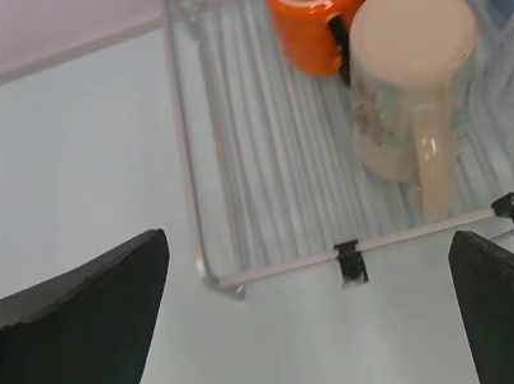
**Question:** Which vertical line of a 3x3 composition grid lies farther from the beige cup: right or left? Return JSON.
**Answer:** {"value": "left"}

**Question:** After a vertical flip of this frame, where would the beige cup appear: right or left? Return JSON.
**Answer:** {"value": "right"}

